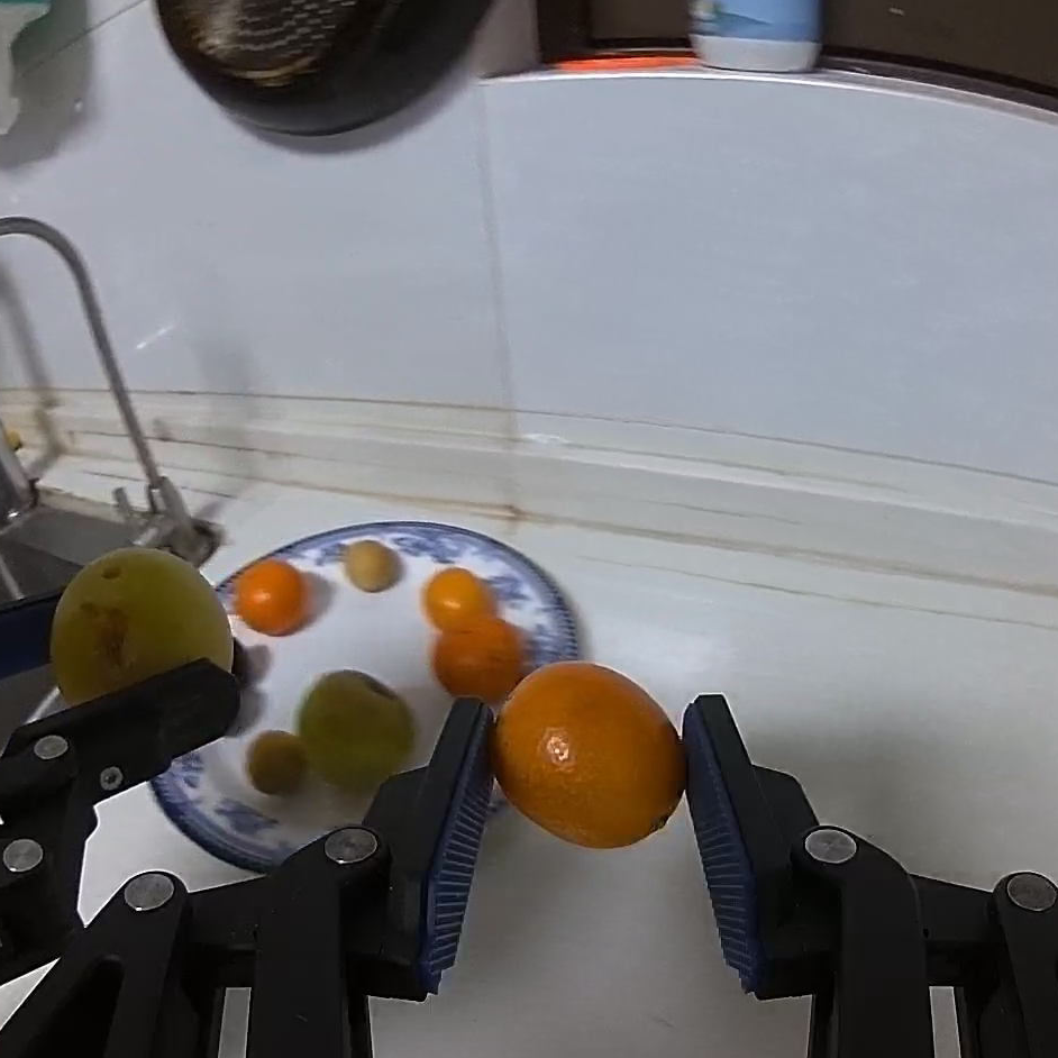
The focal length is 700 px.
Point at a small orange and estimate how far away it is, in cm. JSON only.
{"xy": [586, 751], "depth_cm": 10.8}
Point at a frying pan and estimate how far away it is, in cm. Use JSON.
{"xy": [367, 1], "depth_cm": 22.4}
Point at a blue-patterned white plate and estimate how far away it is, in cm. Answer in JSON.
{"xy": [381, 636], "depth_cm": 33.2}
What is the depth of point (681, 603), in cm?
34.7
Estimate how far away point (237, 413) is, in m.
0.445
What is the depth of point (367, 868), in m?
0.074
